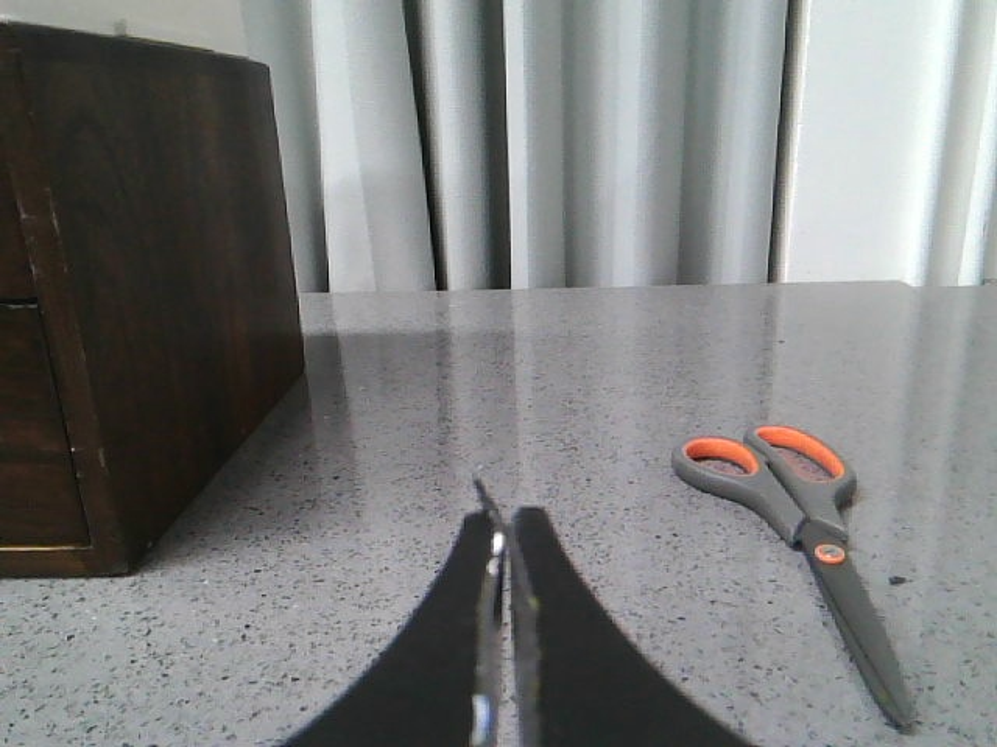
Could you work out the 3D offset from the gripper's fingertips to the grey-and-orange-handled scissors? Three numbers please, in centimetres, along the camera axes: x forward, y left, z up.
(22.8, -12.2, -2.4)
